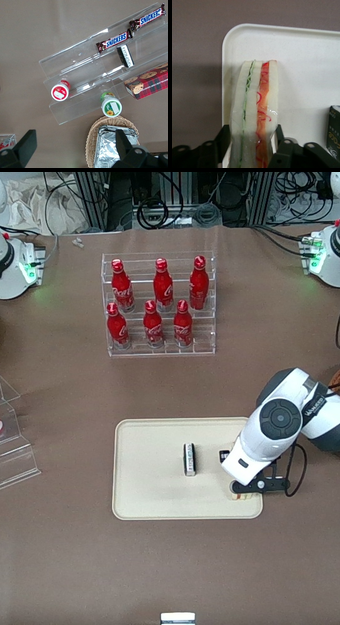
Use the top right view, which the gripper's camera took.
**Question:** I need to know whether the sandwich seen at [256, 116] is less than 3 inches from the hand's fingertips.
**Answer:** Yes.

